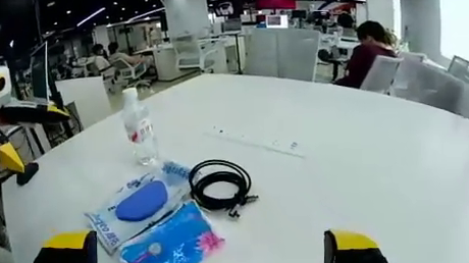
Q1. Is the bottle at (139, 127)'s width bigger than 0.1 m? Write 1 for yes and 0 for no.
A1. 0

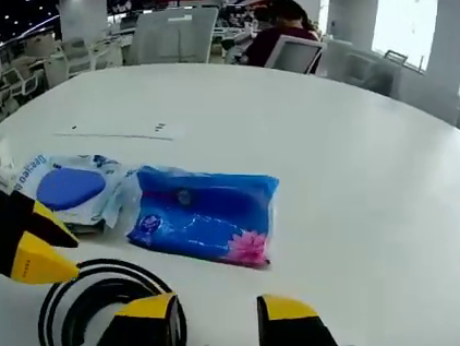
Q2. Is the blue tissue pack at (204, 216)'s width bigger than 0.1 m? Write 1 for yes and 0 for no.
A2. 0

